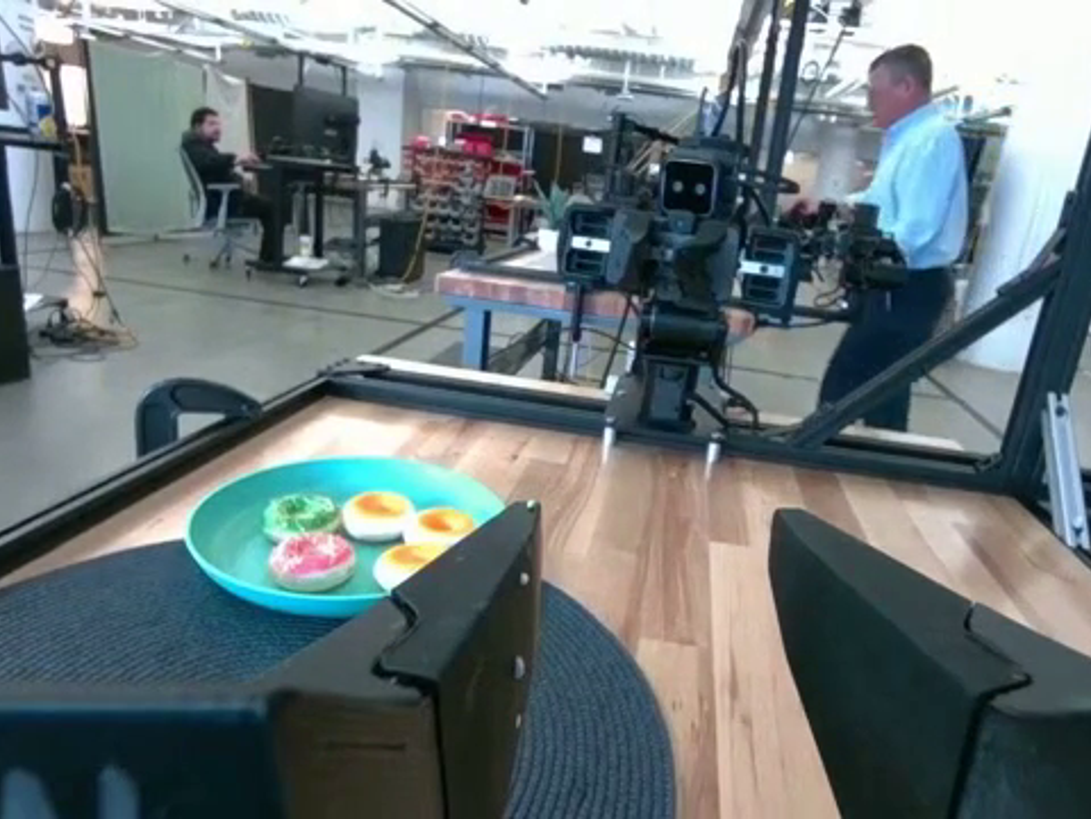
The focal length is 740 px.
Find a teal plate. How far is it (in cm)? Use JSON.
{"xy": [228, 544], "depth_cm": 47.7}
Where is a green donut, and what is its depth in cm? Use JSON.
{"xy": [298, 513], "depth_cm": 49.9}
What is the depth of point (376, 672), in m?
0.060
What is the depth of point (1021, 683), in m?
0.061
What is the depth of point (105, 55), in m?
4.064
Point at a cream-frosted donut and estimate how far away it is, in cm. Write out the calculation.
Location: (314, 558)
Edge pixels: (269, 561), (355, 561)
Size in the image = 355 - 269 = 86 px
Actual size ≈ 5.2 cm
Distance = focal length * actual size / size in the image = 740 * 5.2 / 86 = 44.7 cm
